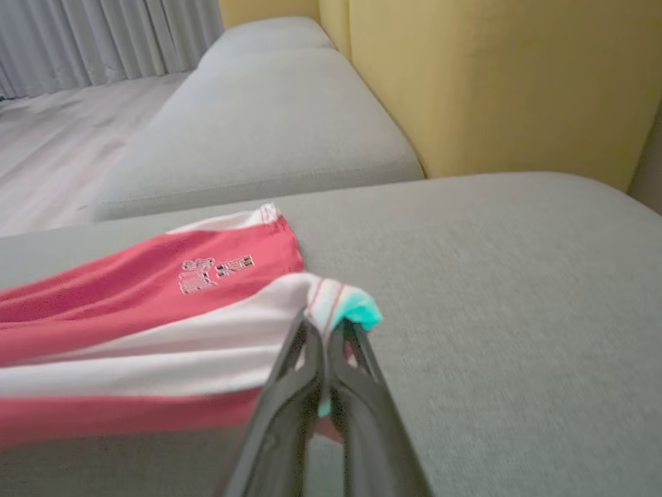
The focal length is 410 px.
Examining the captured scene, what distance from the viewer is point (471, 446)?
22.2 cm

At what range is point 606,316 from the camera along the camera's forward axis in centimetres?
29.4

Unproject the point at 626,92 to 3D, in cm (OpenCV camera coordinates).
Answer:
(40.4, -21.3, 57.8)

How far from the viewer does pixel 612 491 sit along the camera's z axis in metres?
0.200

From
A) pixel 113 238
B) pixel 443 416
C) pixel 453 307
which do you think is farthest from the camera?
pixel 113 238

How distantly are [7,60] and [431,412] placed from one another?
4.366 metres

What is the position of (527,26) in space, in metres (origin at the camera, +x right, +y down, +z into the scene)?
(0.241, -0.271, 0.526)

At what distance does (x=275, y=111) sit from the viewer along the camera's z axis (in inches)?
33.73

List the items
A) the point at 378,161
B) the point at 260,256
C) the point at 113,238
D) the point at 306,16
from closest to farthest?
1. the point at 260,256
2. the point at 113,238
3. the point at 378,161
4. the point at 306,16

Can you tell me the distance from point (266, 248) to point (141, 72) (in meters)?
3.747

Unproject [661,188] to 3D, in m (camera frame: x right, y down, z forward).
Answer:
(0.499, -0.090, 0.626)

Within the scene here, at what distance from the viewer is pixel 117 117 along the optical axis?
2.479 metres

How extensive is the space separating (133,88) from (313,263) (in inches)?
133.87

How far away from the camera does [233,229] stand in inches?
15.58

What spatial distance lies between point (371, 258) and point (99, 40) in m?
3.863

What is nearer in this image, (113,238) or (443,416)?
(443,416)

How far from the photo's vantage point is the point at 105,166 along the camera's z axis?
5.935ft

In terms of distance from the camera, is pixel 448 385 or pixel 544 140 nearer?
pixel 448 385

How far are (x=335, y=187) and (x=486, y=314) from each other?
0.413 meters

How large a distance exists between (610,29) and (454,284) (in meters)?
0.443

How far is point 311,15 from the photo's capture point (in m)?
2.581

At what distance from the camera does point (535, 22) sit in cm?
52.3

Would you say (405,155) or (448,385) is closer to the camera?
(448,385)
